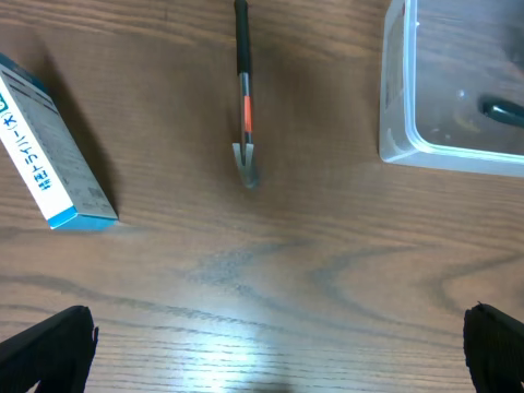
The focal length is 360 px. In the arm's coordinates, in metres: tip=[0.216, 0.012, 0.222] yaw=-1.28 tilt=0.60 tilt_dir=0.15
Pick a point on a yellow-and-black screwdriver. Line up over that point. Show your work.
Yellow-and-black screwdriver: pixel (502, 110)
Spot straight below the gripper: (263, 268)
Gap right in the picture ~ 0.236 m
Gap up in the picture ~ 0.159 m
Picture right, in the arm's axes = (cos(yaw), sin(yaw)) = (cos(-1.28), sin(-1.28)) = (0.287, -0.958)
Picture up, in the arm's axes = (-sin(yaw), cos(yaw)) = (0.958, 0.287)
Move = gap right * picture right + gap up * picture up = 0.236 * (0.287, -0.958) + 0.159 * (0.958, 0.287) = (0.220, -0.180) m
Target = tip + move = (0.216, 0.012) + (0.220, -0.180) = (0.436, -0.168) m
Distance to move = sqrt(0.220**2 + (-0.180)**2) = 0.284 m
Lined up before the move (within 0.02 m)? 0.284 >= 0.02, so no
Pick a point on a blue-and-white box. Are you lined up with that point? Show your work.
Blue-and-white box: pixel (15, 99)
Spot straight below the gripper: (263, 268)
Gap right in the picture ~ -0.182 m
Gap up in the picture ~ 0.121 m
Picture right, in the arm's axes = (cos(yaw), sin(yaw)) = (cos(-1.28), sin(-1.28)) = (0.287, -0.958)
Picture up, in the arm's axes = (-sin(yaw), cos(yaw)) = (0.958, 0.287)
Move = gap right * picture right + gap up * picture up = -0.182 * (0.287, -0.958) + 0.121 * (0.958, 0.287) = (0.064, 0.209) m
Target = tip + move = (0.216, 0.012) + (0.064, 0.209) = (0.280, 0.221) m
Distance to move = sqrt(0.064**2 + 0.209**2) = 0.219 m
Lined up (within 0.02 m)? 0.219 >= 0.02, so no
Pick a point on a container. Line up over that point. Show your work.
Container: pixel (464, 48)
Spot straight below the gripper: (263, 268)
Gap right in the picture ~ 0.206 m
Gap up in the picture ~ 0.229 m
Picture right, in the arm's axes = (cos(yaw), sin(yaw)) = (cos(-1.28), sin(-1.28)) = (0.287, -0.958)
Picture up, in the arm's axes = (-sin(yaw), cos(yaw)) = (0.958, 0.287)
Move = gap right * picture right + gap up * picture up = 0.206 * (0.287, -0.958) + 0.229 * (0.958, 0.287) = (0.279, -0.132) m
Target = tip + move = (0.216, 0.012) + (0.279, -0.132) = (0.495, -0.120) m
Distance to move = sqrt(0.279**2 + (-0.132)**2) = 0.309 m
Lined up before the move (within 0.02 m)? 0.309 >= 0.02, so no
